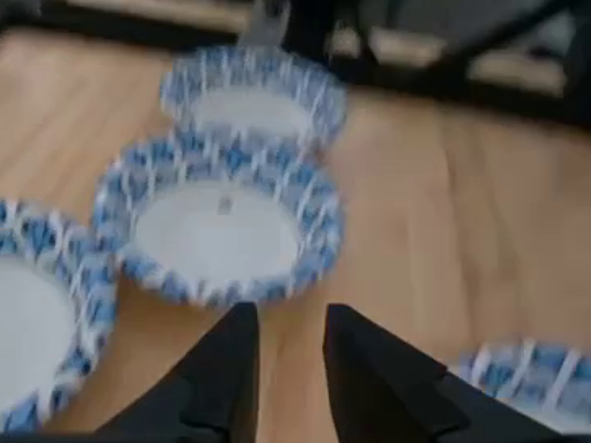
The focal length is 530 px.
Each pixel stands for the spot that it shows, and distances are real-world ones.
distance from pixel (526, 333) to pixel (549, 289) is roughly 6.0 centimetres
distance from pixel (503, 82) to pixel (43, 192) is roughly 55.0 centimetres
distance from pixel (205, 233) to pixel (21, 152) is roughly 19.5 centimetres
The scene depth at pixel (503, 82) is 67.6 centimetres.
The z-distance from the camera to pixel (43, 192) is 42.5 centimetres.
The camera is separated from pixel (21, 152) by 46.1 centimetres.
Pixel (549, 289) lies at roughly 44.1 centimetres from the camera.
